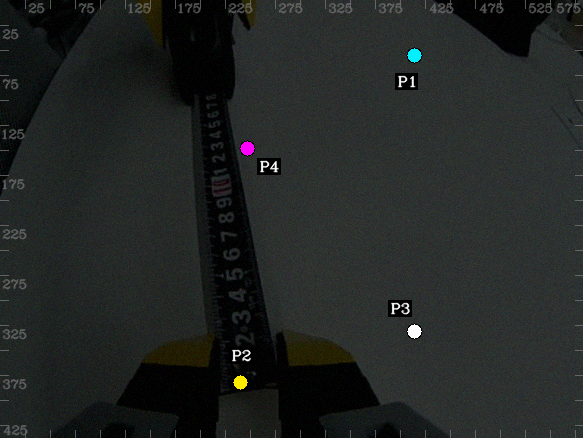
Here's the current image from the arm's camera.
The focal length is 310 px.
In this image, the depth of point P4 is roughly 186 mm.
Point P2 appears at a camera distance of 115 mm.
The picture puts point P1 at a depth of 269 mm.
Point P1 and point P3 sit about 264 mm from each other.
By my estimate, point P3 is 138 mm from the camera.
